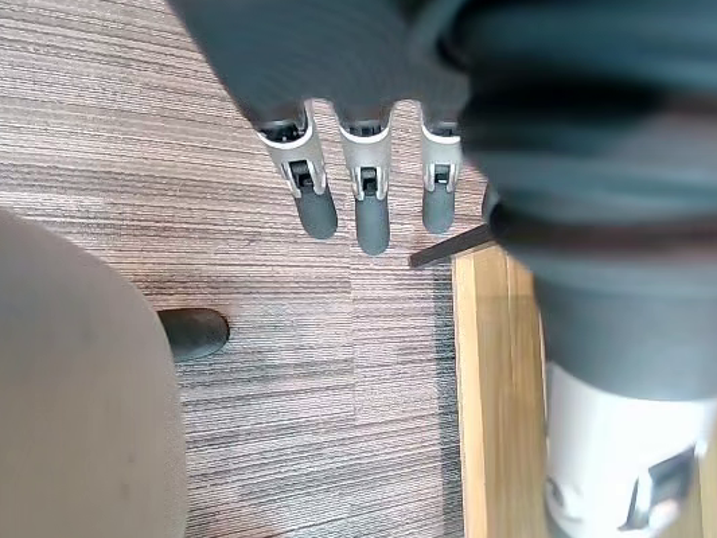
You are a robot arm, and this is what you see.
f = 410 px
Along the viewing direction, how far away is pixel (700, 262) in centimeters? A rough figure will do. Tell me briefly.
5 centimetres.
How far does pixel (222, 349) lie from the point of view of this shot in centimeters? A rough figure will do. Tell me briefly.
I'd say 54 centimetres.
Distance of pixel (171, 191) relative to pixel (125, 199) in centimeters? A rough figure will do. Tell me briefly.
It comes to 5 centimetres.
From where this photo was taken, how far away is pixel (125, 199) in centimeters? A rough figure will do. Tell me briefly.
It's about 53 centimetres away.
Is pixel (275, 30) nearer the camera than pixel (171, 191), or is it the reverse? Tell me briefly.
Pixel (275, 30) is the nearer one.
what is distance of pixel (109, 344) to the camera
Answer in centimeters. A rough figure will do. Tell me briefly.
Somewhere near 16 centimetres.
